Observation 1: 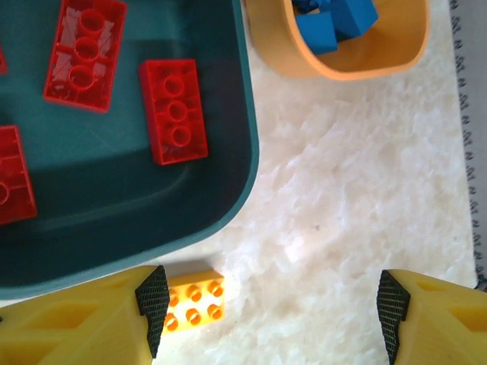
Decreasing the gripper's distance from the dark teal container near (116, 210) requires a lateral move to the left.
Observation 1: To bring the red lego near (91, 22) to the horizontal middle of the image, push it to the right.
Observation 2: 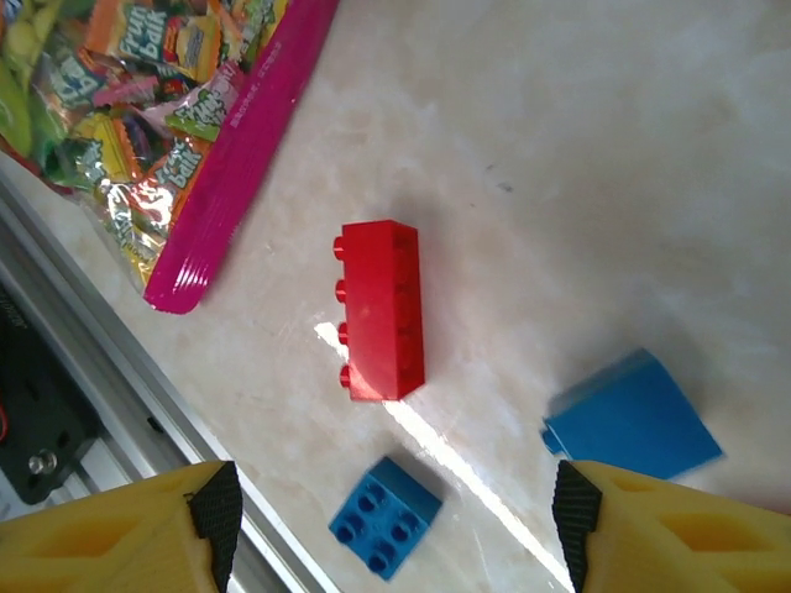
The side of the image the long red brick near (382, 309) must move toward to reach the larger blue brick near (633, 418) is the right.
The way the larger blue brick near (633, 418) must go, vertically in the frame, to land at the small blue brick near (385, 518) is down.
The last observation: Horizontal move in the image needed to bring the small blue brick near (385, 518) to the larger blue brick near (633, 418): right.
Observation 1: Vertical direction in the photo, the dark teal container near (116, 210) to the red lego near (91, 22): up.
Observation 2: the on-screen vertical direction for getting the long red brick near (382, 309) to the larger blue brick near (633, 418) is down
